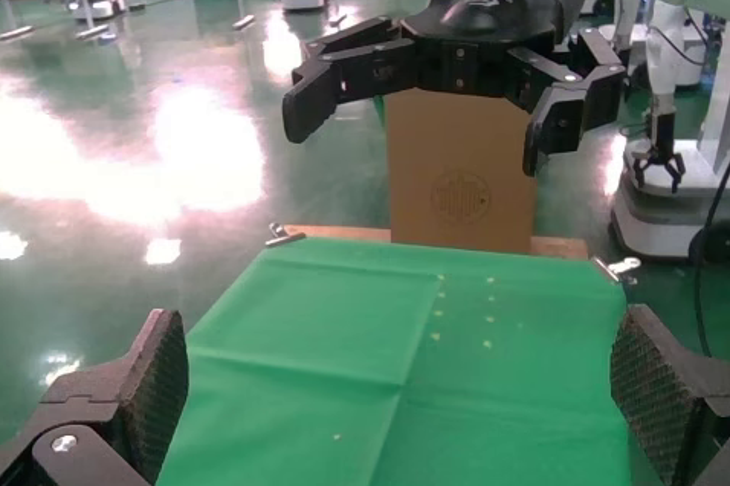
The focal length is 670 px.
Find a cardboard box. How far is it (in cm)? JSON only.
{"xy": [465, 193], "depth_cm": 182.8}
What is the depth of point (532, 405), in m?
0.826
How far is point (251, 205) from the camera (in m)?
2.929
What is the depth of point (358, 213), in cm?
282.2
